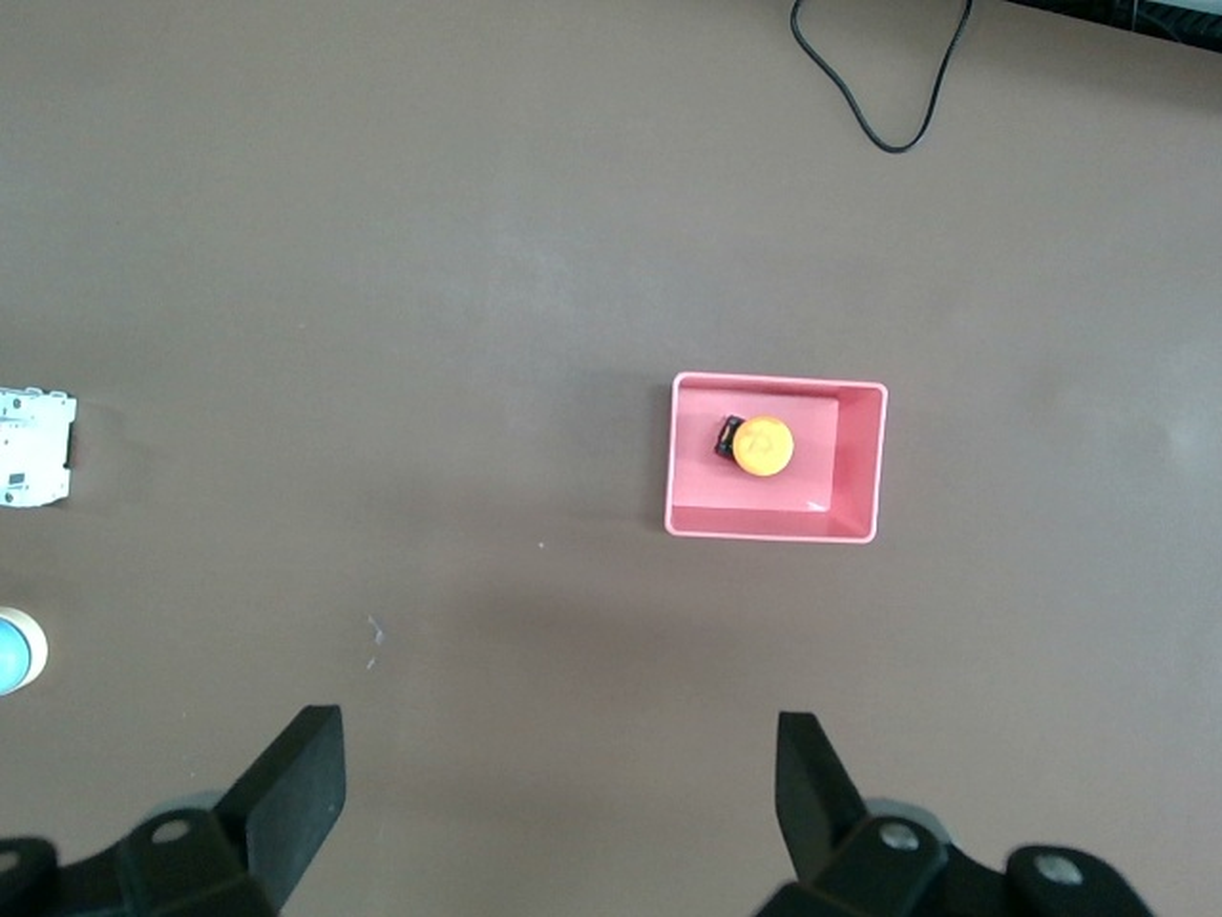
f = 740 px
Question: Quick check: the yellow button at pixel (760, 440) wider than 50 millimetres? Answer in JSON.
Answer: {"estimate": false}

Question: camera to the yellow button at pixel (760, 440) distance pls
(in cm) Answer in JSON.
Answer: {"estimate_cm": 48.1}

